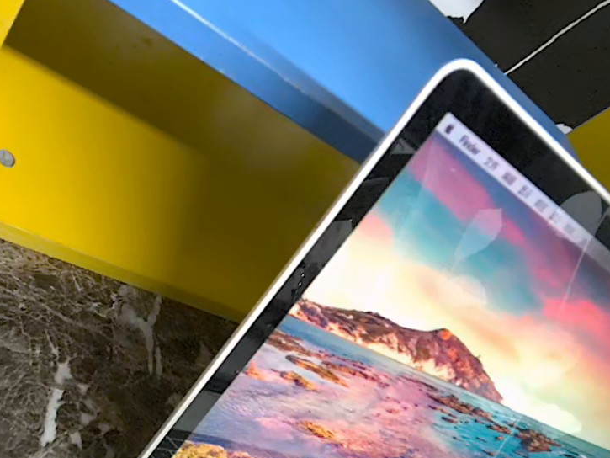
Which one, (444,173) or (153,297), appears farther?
(153,297)

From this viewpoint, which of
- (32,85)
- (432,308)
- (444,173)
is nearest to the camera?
(444,173)

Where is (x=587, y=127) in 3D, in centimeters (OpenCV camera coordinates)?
(23.8, -7.9, 57.7)

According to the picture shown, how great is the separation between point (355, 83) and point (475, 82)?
93 millimetres

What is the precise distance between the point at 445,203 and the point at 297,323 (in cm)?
5.8

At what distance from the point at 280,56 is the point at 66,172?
139 millimetres

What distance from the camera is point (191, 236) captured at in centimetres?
33.9

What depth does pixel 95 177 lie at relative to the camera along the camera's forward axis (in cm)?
30.1

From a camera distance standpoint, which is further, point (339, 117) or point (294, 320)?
point (339, 117)

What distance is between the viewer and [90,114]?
321mm

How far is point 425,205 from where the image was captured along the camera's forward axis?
0.188 metres

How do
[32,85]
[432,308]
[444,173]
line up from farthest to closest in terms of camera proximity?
[32,85]
[432,308]
[444,173]

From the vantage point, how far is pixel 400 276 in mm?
201

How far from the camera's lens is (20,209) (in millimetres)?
254

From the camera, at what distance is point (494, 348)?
236mm

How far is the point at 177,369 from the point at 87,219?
0.294ft

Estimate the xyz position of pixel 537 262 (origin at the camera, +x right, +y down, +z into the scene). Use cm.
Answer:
(7.7, 1.2, 21.7)

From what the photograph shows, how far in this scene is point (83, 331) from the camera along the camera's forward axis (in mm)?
260

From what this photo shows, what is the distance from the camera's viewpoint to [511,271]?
0.216m

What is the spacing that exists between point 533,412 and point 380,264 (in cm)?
12.4

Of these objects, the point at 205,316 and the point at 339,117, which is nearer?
the point at 339,117

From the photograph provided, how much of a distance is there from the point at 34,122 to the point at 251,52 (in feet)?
0.496

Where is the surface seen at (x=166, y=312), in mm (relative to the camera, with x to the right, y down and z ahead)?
(-79, 44, 308)
